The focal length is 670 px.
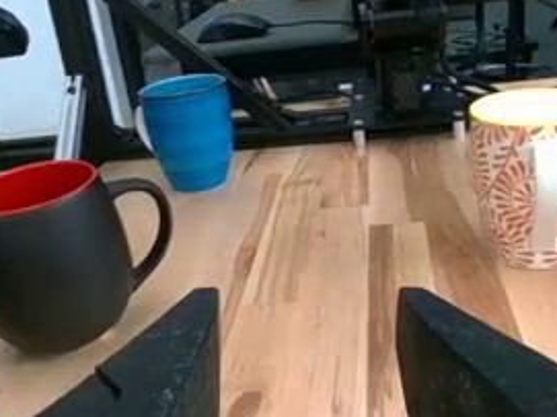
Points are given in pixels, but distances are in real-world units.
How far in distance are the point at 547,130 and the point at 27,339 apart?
34.0 centimetres

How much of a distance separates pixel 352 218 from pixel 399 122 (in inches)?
8.05

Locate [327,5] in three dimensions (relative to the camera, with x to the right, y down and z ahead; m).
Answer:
(0.097, -0.406, 1.332)

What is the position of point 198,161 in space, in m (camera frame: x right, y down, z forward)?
(-0.080, -0.047, 0.664)

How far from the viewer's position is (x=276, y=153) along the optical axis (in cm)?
75.1

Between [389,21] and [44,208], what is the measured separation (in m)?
0.44

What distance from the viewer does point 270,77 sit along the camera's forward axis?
1.09 metres

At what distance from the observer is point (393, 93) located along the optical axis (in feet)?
2.43

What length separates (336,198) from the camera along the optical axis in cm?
61.0

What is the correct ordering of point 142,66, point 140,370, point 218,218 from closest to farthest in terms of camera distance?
point 140,370
point 218,218
point 142,66

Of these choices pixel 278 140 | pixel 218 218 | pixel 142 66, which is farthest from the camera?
pixel 142 66

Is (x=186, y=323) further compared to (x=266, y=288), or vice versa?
(x=266, y=288)

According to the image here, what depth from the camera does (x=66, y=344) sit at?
0.42 m

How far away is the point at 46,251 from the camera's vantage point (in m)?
0.39

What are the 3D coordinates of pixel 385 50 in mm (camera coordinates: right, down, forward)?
(114, -171, 722)

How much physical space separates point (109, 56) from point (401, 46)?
34.9cm

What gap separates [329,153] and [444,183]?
0.516 feet

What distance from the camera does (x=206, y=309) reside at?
0.311 ft

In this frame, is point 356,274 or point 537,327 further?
point 356,274

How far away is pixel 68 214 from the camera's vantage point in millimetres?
391

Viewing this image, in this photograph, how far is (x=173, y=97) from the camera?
641mm

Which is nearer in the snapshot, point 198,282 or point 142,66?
point 198,282

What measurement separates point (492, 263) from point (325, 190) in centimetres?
20.2
